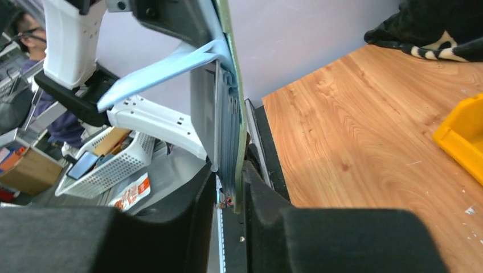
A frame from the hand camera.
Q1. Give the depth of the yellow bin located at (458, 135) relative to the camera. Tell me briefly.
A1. Somewhere near 34.0 centimetres.

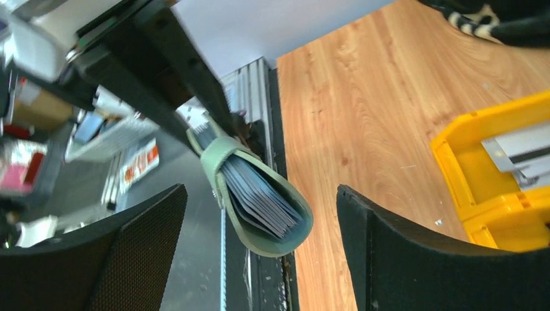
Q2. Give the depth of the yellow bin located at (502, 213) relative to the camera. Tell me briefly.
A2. Somewhere near 29.7 centimetres.

